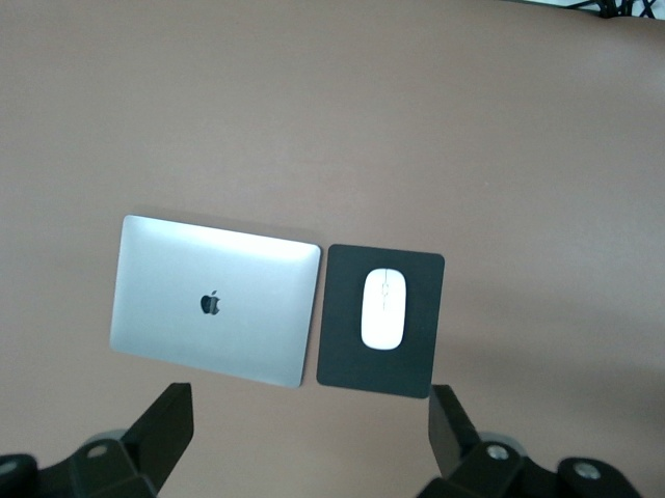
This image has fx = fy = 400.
the mouse axial distance ahead of gripper: 0.385 meters
end effector lateral offset to the mouse: right: 0.075 meters
